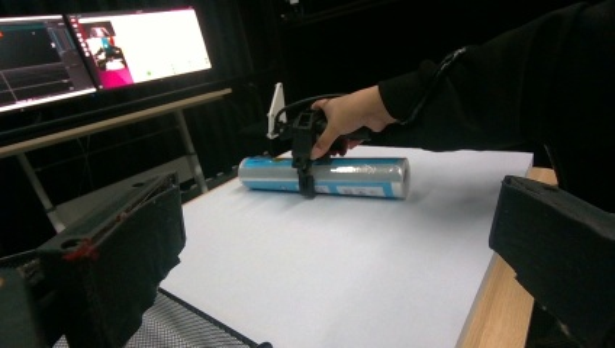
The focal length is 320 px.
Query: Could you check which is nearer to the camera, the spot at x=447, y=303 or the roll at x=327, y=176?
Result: Pretty sure it's the spot at x=447, y=303.
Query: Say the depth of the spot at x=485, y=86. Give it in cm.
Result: 34.0 centimetres.
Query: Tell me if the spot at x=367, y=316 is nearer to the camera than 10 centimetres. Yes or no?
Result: No.
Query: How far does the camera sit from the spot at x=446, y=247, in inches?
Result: It's 13.7 inches away.
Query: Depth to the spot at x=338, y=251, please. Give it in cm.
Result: Approximately 37.6 centimetres.
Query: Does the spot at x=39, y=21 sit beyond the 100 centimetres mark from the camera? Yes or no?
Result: Yes.
